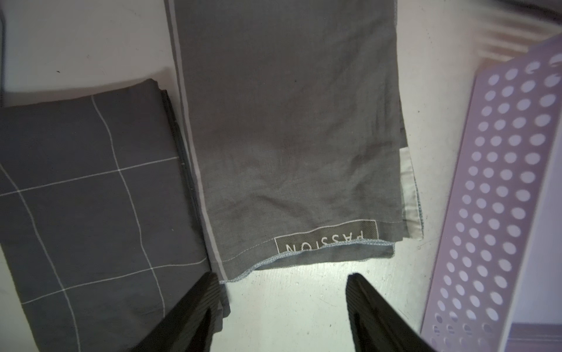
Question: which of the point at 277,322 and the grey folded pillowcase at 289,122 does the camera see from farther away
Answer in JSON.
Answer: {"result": "point at 277,322"}

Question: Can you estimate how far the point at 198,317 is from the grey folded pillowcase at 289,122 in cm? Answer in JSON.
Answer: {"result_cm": 15.5}

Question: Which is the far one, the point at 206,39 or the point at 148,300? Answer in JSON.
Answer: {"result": "point at 148,300"}

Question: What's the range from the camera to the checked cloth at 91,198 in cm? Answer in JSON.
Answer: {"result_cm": 18.6}

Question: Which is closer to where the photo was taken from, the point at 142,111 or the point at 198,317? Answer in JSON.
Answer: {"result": "point at 198,317"}

